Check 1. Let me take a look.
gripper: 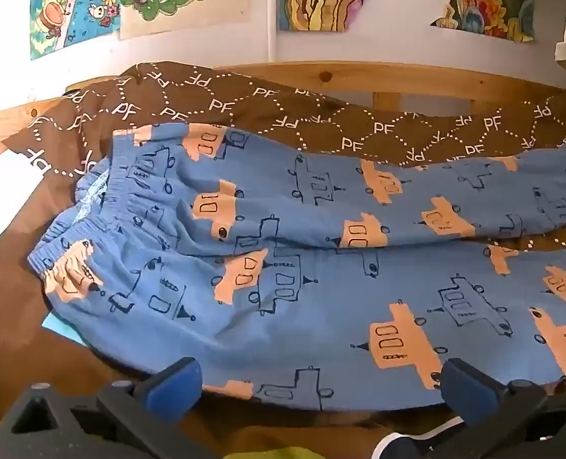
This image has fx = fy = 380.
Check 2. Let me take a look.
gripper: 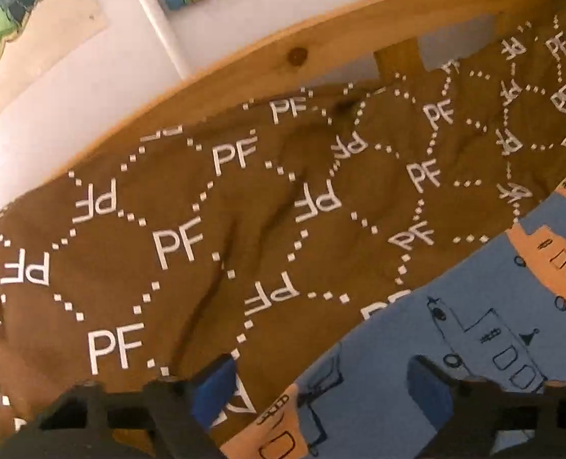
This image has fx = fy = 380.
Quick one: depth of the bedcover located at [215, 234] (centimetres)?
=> 22.7
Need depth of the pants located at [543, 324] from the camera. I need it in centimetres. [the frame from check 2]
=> 17.3
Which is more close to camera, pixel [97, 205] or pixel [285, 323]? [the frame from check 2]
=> pixel [285, 323]
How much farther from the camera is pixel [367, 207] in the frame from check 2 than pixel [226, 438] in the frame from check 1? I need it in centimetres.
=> 9.3
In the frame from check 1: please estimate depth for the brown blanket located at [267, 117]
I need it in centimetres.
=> 50.4
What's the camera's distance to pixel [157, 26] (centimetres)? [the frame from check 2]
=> 32.1
